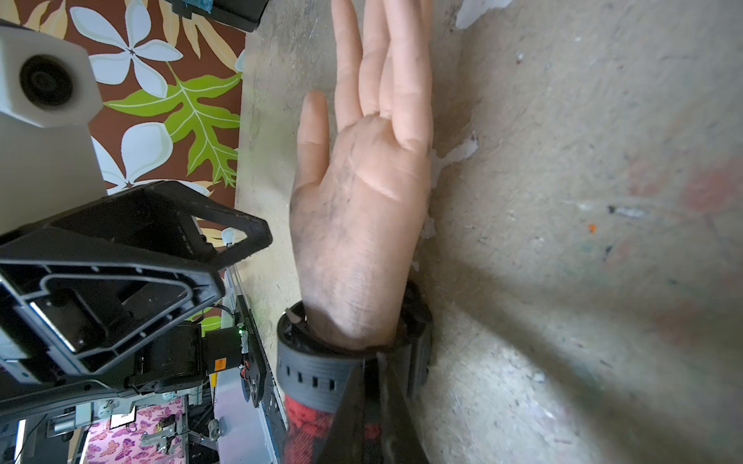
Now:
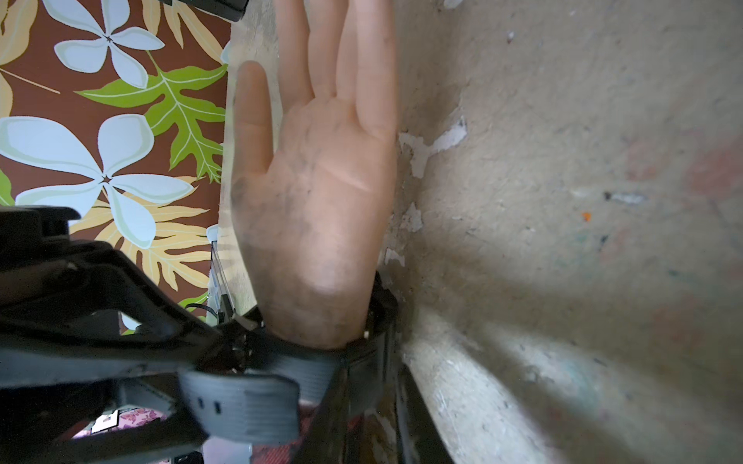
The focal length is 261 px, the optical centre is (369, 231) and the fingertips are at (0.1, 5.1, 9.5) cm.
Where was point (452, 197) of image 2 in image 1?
[464, 206]
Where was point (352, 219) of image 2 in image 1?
[381, 226]
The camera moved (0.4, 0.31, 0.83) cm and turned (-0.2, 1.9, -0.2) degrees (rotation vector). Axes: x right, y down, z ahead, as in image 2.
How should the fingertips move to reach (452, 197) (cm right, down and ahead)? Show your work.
In image 1: (464, 206)
Lens distortion: small
Without the rotation = (464, 206) rotated by (0.2, -1.9, 0.2) degrees = (454, 206)
Parallax in y = 206 - 197 = 9 px, too small to triangulate
Depth by eye ≈ 11.4 cm
Right of the camera = (x - centre x) × depth / focal length = (452 - 369) × 11.4 / 261 = 3.6 cm
Down from the camera = (y - centre y) × depth / focal length = (197 - 231) × 11.4 / 261 = -1.5 cm
Offset = (right, down, depth) - fingertips = (3.6, -1.5, 11.4) - (0.1, 5.1, 9.5) = (3.5, -6.6, 1.9) cm
Between the fingers? no
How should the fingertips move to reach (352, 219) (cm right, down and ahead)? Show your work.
In image 1: (381, 226)
Lens distortion: small, but non-square pixels can throw off triangulation
Depth by eye ≈ 9.9 cm
Right of the camera = (x - centre x) × depth / focal length = (352 - 369) × 9.9 / 261 = -0.6 cm
Down from the camera = (y - centre y) × depth / focal length = (219 - 231) × 9.9 / 261 = -0.5 cm
Offset = (right, down, depth) - fingertips = (-0.6, -0.5, 9.9) - (0.1, 5.1, 9.5) = (-0.7, -5.6, 0.4) cm
Between the fingers? no
